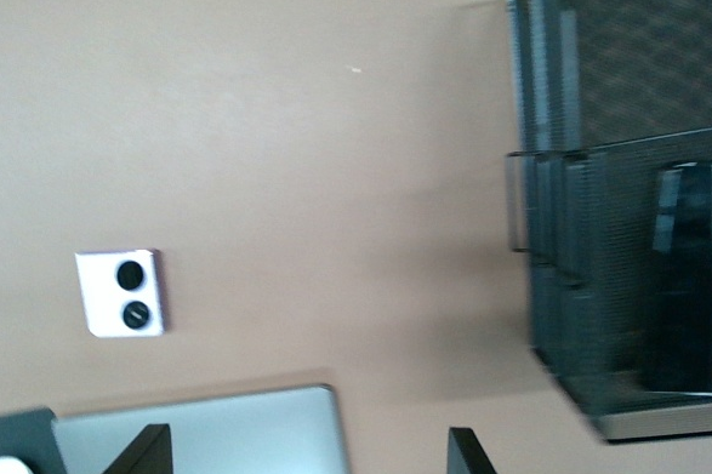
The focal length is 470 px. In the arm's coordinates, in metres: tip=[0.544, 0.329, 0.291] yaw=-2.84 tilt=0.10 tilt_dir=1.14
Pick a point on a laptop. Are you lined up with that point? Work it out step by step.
Laptop: pixel (306, 473)
Going straight down, the gripper lands at: (351, 272)
Gap right in the picture ≈ -0.049 m
Gap up in the picture ≈ -0.219 m
Picture right, in the arm's axes = (cos(yaw), sin(yaw)) = (cos(-2.84), sin(-2.84)) = (-0.955, -0.297)
Picture up, in the arm's axes = (-sin(yaw), cos(yaw)) = (0.297, -0.955)
Move = gap right * picture right + gap up * picture up = -0.049 * (-0.955, -0.297) + (-0.219) * (0.297, -0.955) = (-0.018, 0.224) m
New position = tip + move = (0.544, 0.329) + (-0.018, 0.224) = (0.526, 0.553) m
Distance to move = sqrt((-0.018)^2 + 0.224^2) = 0.225 m
Lined up (within 0.02 m)? 0.225 >= 0.02, so no
